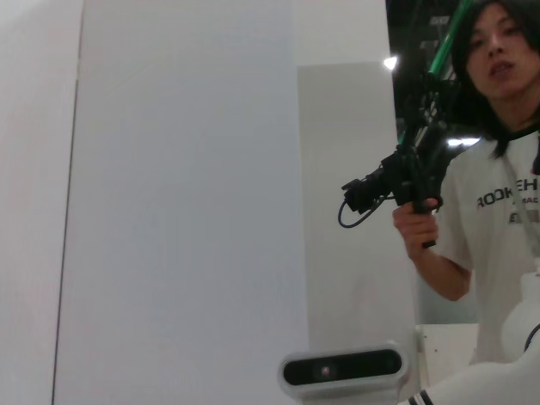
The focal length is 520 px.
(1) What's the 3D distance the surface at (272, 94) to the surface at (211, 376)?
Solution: 49.8 centimetres
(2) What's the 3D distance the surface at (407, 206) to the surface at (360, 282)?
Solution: 82.2 centimetres
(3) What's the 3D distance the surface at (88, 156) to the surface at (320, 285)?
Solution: 102.7 centimetres
